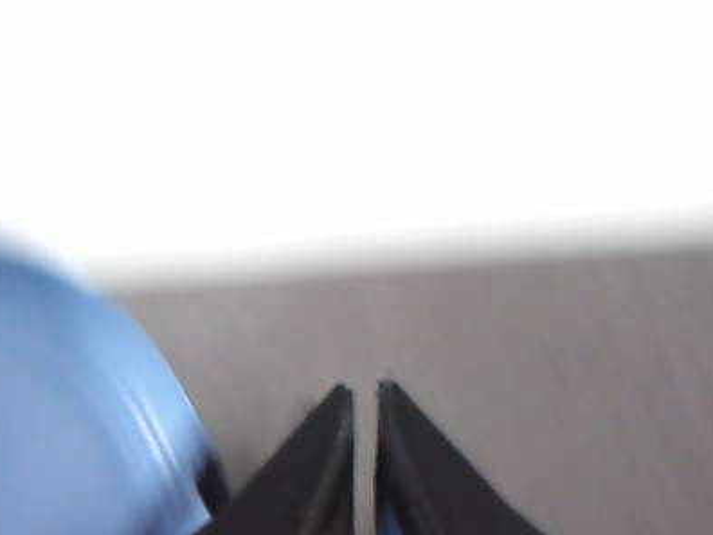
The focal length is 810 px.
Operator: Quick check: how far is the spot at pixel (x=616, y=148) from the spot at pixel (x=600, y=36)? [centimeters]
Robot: Somewhere around 10.0 cm.
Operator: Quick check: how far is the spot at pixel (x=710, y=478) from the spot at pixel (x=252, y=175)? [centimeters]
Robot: Somewhere around 47.0 cm.
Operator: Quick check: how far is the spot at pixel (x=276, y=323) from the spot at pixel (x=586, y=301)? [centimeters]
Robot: Somewhere around 24.9 cm.
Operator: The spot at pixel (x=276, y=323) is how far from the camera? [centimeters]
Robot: It's 67.9 cm away.
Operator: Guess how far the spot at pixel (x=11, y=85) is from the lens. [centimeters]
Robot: 68.0 cm or so.
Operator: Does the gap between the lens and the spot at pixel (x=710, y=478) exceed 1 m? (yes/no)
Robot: No.
